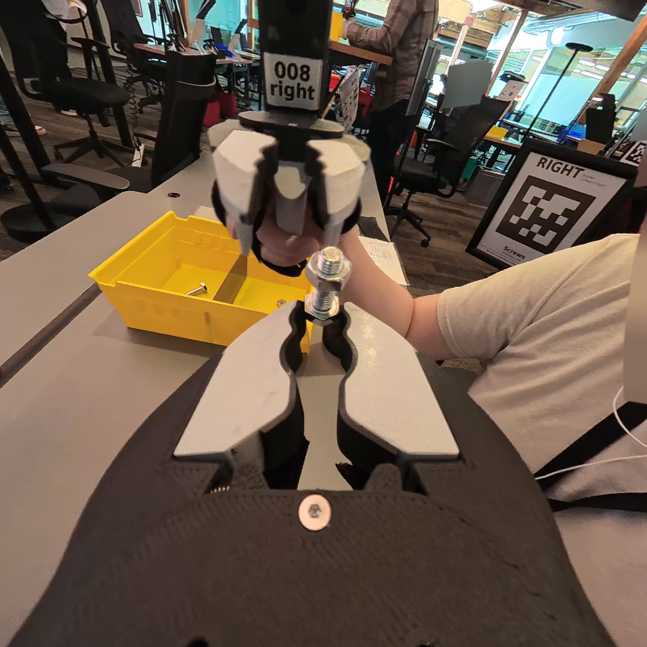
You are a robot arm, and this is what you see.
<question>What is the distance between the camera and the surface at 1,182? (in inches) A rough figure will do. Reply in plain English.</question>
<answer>From the viewpoint of this photo, the surface at 1,182 is 69 in away.</answer>
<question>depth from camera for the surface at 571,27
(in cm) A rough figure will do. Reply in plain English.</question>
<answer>The surface at 571,27 appears at a camera distance of 466 cm.</answer>
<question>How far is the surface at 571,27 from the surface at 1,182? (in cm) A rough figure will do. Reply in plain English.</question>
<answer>The 3D distance between the surface at 571,27 and the surface at 1,182 comes to 813 cm.</answer>
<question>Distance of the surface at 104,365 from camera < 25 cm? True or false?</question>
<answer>False.</answer>
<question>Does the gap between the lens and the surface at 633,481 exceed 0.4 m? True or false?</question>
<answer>False.</answer>
